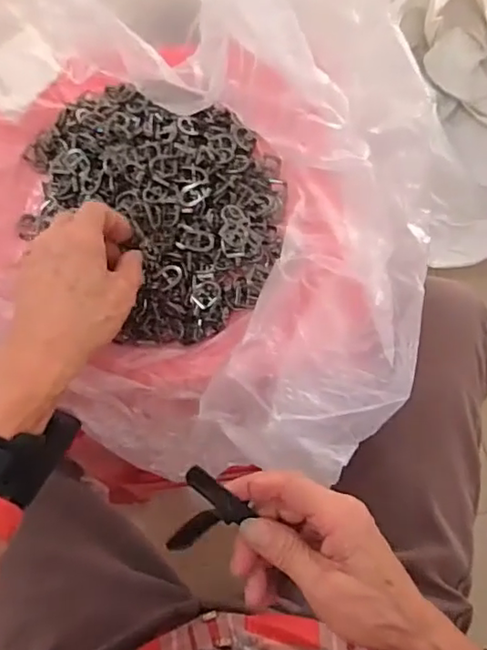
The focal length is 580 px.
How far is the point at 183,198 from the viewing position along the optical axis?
431 millimetres

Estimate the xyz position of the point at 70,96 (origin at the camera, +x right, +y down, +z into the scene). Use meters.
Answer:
(-0.140, -0.185, 0.476)

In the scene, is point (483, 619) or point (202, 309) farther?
point (483, 619)

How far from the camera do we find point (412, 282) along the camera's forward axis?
0.37 m

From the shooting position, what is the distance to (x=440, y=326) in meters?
0.48

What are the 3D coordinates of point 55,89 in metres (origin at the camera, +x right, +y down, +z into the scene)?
(-0.150, -0.187, 0.470)

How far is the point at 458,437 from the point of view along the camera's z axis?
1.536 ft

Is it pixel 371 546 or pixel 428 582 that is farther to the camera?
pixel 428 582

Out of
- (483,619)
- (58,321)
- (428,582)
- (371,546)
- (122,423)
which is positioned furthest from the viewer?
(483,619)

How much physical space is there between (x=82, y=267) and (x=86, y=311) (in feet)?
0.09

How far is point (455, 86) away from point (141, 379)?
0.88m

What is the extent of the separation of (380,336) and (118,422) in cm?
18.7

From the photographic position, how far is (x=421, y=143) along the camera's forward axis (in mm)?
373

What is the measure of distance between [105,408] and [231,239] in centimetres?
14.9

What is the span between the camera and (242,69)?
38.4cm

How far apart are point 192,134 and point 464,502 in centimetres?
36.4

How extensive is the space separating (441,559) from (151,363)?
0.890 ft

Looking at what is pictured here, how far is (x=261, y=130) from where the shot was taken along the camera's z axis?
398mm

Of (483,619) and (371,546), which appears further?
(483,619)

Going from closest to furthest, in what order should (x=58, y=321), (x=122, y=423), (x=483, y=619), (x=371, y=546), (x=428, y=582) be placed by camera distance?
1. (x=371, y=546)
2. (x=58, y=321)
3. (x=122, y=423)
4. (x=428, y=582)
5. (x=483, y=619)

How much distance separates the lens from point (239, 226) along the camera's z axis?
1.397 feet

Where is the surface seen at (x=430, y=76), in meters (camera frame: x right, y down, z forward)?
(0.333, -0.443, 1.029)

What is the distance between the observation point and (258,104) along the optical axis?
38.7 cm
